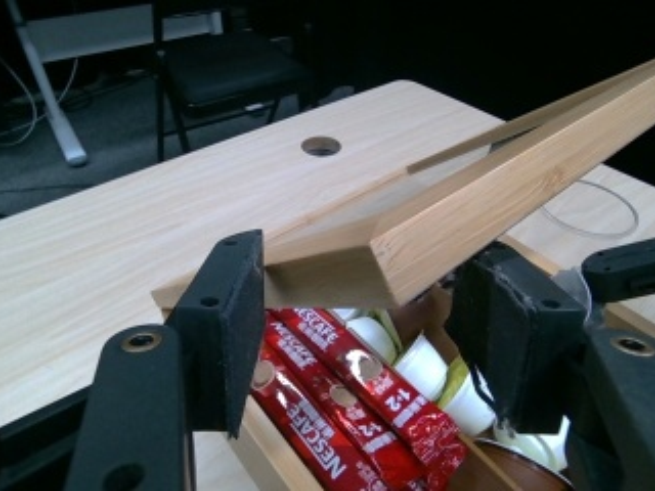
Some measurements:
For this image, determine the depth of the red sticks seen at <355, 387>. I need it in centimetres. Answer: The camera is 22.7 centimeters from the red sticks seen at <355, 387>.
i need the depth for the spot at pixel <330, 197>
I need it in centimetres. Answer: Its depth is about 47.9 centimeters.
Depth reading at the spot at pixel <74, 43>? I need it in centimetres. Answer: Roughly 171.9 centimeters from the viewpoint.
How much distance separates the camera from the spot at pixel <72, 99>? I need it in centimetres. Answer: The camera is 198.7 centimeters from the spot at pixel <72, 99>.
which one is more distant the spot at pixel <189, 236> or the spot at pixel <84, 93> Answer: The spot at pixel <84, 93> is further away.
